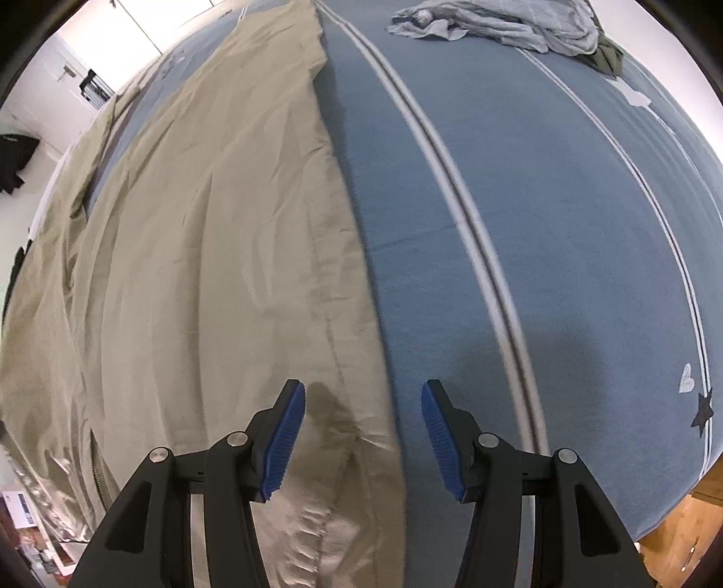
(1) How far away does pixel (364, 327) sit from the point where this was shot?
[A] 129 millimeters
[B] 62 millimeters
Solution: A
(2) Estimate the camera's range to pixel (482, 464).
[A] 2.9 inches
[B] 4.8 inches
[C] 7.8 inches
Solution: A
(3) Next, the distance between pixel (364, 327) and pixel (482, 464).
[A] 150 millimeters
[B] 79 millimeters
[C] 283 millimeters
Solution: B
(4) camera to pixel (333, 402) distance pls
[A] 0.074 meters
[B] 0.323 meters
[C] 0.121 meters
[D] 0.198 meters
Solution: C
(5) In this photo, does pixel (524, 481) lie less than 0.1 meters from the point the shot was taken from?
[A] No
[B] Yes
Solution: B
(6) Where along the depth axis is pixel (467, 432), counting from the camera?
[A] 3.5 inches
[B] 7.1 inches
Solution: A
